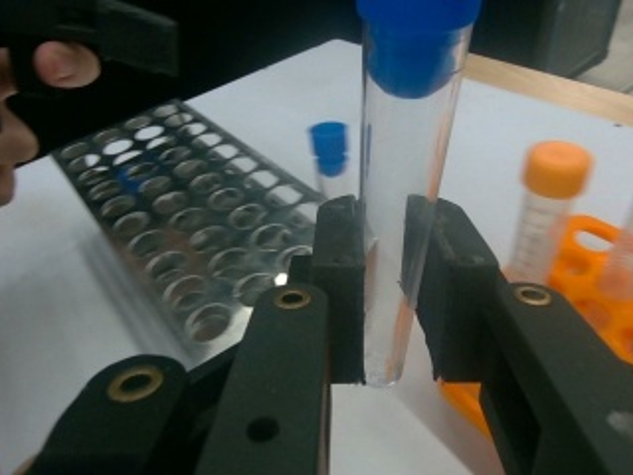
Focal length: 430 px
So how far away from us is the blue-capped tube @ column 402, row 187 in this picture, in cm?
About 6.5 cm.

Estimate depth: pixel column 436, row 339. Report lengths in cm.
About 8.6 cm.

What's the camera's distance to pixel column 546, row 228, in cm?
About 14.8 cm.

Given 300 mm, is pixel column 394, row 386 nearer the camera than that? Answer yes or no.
Yes.

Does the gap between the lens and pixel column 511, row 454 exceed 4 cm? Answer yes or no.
Yes.

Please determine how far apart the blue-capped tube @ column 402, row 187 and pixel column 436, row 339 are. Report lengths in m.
About 0.037 m.

